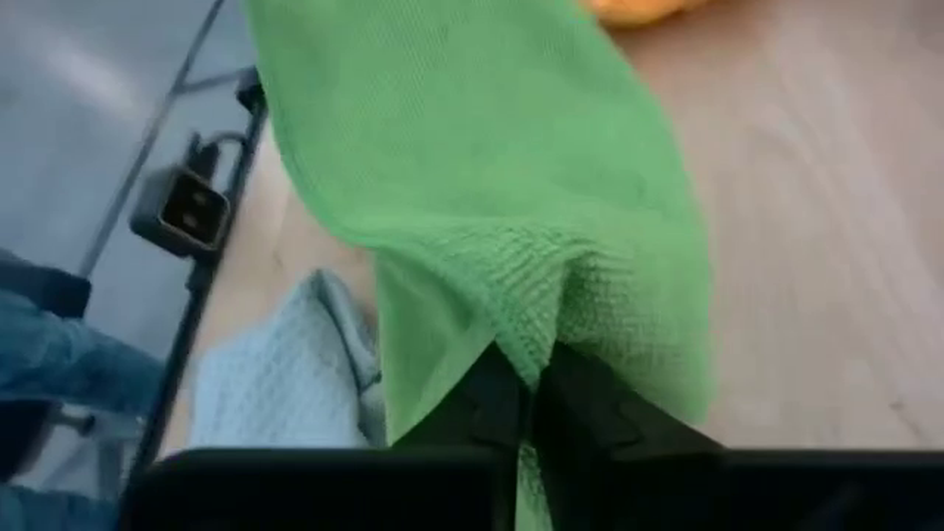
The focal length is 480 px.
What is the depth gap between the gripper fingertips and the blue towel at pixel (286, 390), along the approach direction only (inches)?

Roughly 3.6 inches

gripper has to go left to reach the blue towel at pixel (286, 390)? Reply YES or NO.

YES

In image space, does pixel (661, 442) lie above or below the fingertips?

Below

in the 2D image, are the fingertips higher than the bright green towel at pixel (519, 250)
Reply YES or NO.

NO

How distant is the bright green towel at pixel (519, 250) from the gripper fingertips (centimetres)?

Roughly 2.9 centimetres

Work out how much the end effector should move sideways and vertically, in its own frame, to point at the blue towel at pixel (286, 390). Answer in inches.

3.8 inches left, 2.9 inches down

